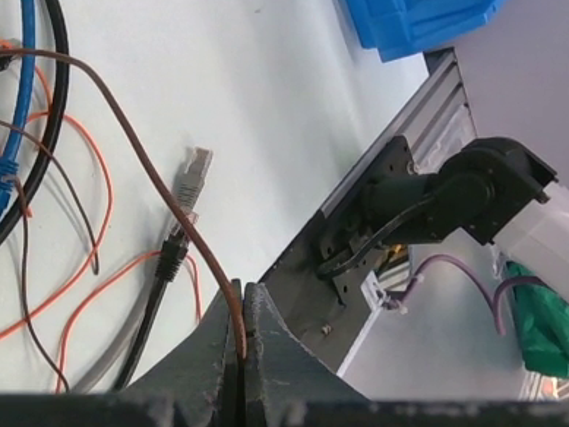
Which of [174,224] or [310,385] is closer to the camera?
[310,385]

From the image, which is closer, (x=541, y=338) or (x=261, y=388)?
(x=261, y=388)

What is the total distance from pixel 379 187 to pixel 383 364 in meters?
0.172

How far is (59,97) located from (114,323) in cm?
12.7

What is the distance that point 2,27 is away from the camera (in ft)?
0.903

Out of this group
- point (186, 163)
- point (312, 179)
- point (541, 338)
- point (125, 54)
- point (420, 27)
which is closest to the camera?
point (125, 54)

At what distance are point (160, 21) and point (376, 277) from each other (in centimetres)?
31.4

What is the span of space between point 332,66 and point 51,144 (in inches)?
11.97

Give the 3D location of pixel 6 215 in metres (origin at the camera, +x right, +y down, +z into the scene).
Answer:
(-0.129, 0.001, 0.257)

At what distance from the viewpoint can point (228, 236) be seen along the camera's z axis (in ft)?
1.302

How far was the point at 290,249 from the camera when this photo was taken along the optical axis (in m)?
0.449

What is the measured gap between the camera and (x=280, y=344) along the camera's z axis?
99 mm

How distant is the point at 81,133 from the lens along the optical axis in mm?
308

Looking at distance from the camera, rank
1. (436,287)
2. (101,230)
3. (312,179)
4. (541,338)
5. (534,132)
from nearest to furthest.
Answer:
(101,230) → (312,179) → (436,287) → (534,132) → (541,338)

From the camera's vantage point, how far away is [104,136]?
319 mm

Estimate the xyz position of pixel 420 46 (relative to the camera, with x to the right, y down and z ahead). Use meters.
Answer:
(0.121, -0.150, 0.523)

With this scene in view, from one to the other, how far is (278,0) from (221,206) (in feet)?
0.604

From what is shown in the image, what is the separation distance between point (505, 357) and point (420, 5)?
505mm

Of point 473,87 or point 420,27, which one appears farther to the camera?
point 473,87

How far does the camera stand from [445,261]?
68.4 cm

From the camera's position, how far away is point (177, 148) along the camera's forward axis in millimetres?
364

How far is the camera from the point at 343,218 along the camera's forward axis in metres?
0.497

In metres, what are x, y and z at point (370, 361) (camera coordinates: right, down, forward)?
(0.080, 0.138, 0.535)
